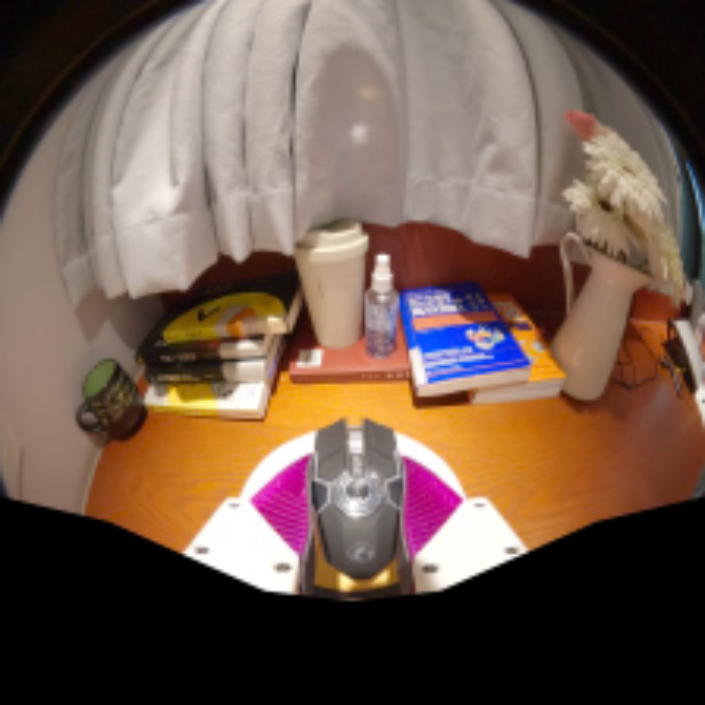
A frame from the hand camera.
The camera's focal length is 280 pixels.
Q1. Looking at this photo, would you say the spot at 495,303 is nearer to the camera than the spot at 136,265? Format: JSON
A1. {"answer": false}

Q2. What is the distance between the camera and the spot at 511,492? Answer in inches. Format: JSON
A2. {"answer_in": 9.0}

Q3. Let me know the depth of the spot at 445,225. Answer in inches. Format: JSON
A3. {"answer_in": 13.6}

